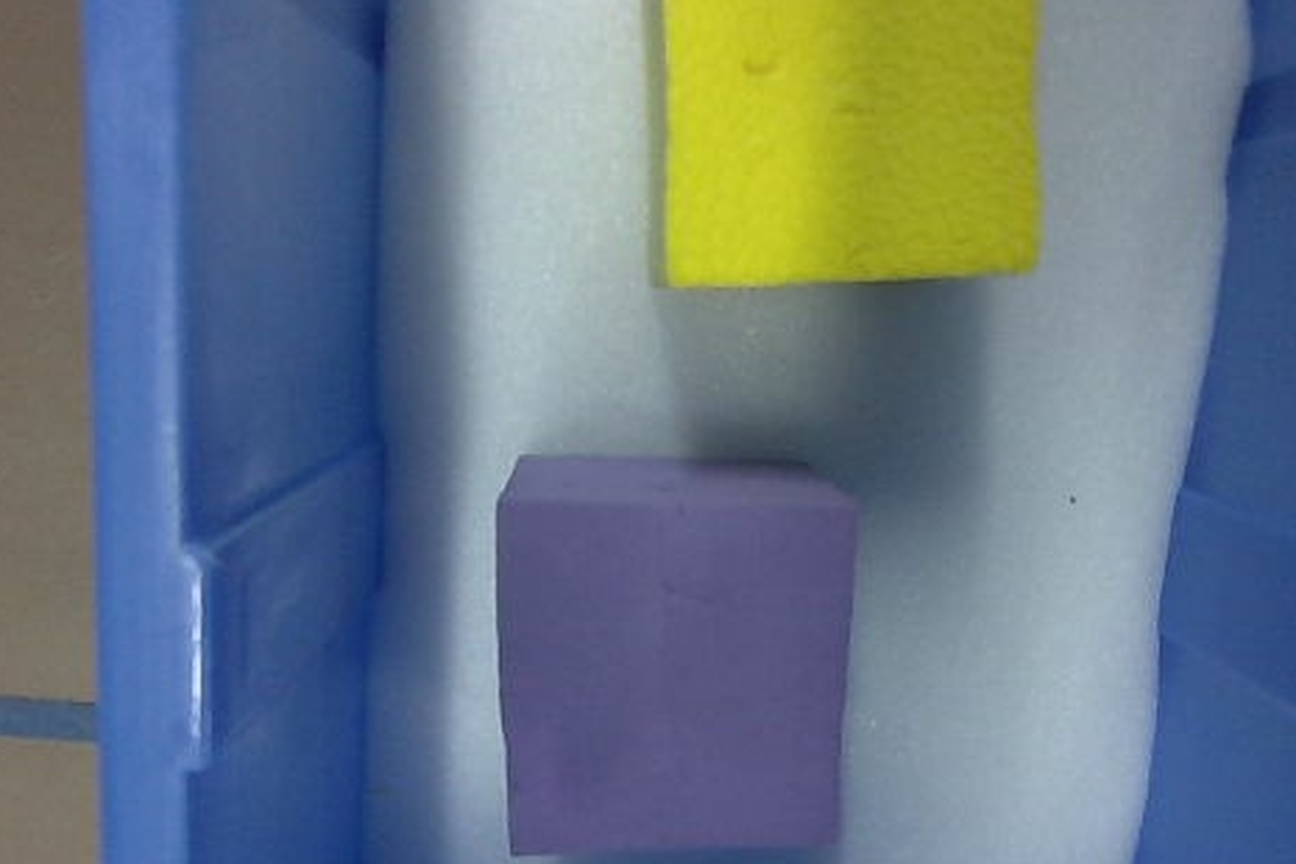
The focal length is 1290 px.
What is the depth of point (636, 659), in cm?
21.2
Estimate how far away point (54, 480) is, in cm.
29.3
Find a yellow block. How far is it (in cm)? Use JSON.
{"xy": [843, 82], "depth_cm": 19.6}
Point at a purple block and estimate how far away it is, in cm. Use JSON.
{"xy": [675, 695], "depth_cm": 21.4}
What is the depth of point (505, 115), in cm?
25.3
